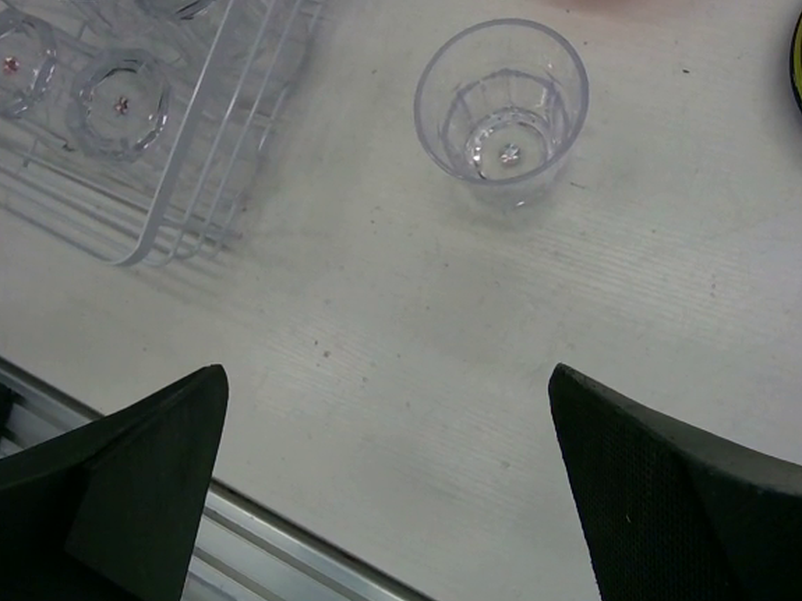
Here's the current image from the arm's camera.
The dish rack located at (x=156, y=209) right of the gripper? Reply YES or NO.
NO
I want to know how far the dish rack is from the camera. (Unit: inches) Just the number.
11.3
